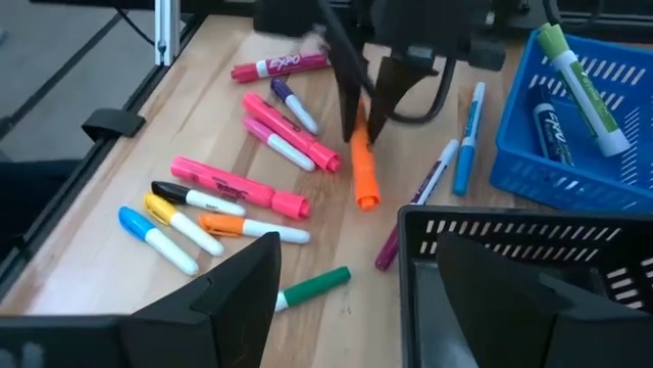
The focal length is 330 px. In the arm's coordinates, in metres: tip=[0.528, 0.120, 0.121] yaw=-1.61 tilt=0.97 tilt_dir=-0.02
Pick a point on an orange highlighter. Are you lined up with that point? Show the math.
Orange highlighter: at (363, 168)
Spot straight below the gripper: (350, 329)
Error right in the image ≈ 0.014 m
Error up in the image ≈ 0.114 m
Image right, in the arm's axes = (cos(yaw), sin(yaw)) = (cos(-1.61), sin(-1.61)) = (-0.039, -0.999)
Image up, in the arm's axes = (-sin(yaw), cos(yaw)) = (0.999, -0.039)
Move = error right × image right + error up × image up = 0.014 × (-0.039, -0.999) + 0.114 × (0.999, -0.039) = (0.113, -0.018) m
New position = tip + move = (0.528, 0.120) + (0.113, -0.018) = (0.641, 0.102) m
Distance to move = √(0.113² + (-0.018)²) = 0.114 m
Lined up (within 0.02 m)? 0.114 ≥ 0.02, so no
